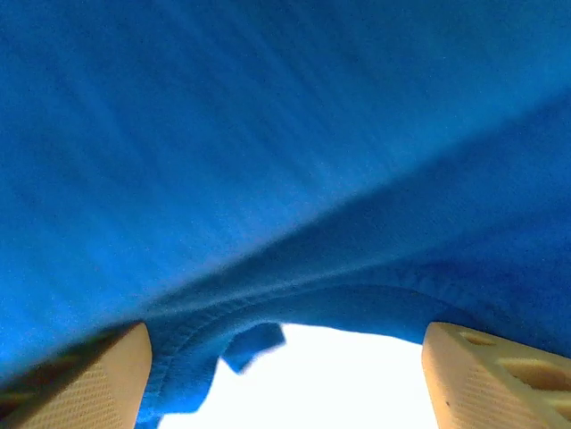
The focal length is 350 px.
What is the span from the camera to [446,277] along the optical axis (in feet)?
0.292

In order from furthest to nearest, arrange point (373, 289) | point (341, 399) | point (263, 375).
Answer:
point (263, 375), point (341, 399), point (373, 289)

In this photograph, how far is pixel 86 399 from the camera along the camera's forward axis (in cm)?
6.6

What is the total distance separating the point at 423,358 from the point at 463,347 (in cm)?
2.1

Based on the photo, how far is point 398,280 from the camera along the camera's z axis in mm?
92

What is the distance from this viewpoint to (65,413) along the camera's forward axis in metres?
0.061

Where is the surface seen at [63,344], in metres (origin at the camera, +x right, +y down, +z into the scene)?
(-0.044, 0.026, 0.069)

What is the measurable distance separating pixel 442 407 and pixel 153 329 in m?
0.075

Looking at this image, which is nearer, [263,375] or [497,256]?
[497,256]

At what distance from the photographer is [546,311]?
0.078m

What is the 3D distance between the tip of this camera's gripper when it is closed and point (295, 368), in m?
0.065

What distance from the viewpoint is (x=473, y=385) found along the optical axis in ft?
0.230

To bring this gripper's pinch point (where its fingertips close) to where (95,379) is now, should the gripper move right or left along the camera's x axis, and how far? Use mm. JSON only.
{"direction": "left", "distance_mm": 38}

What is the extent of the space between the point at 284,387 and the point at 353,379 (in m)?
0.036

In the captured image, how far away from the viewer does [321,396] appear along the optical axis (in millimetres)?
142

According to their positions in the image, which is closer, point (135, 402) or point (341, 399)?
point (135, 402)

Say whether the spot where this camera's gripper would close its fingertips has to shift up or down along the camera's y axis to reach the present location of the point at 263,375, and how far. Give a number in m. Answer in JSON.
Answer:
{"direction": "down", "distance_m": 0.041}

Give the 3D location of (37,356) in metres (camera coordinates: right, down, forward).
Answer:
(-0.050, 0.029, 0.071)

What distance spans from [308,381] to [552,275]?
0.333 ft

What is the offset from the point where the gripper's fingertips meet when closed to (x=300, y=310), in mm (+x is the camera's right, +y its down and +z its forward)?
(4, -6, 6)

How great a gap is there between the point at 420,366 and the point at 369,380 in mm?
21

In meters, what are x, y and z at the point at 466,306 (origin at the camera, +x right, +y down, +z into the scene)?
(0.046, 0.024, 0.089)

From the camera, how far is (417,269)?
91mm

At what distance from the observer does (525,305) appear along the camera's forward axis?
8.1 centimetres

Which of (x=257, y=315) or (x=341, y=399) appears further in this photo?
(x=341, y=399)

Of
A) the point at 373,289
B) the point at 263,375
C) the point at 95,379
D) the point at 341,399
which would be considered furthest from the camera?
the point at 263,375

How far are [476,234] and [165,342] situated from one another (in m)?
0.084
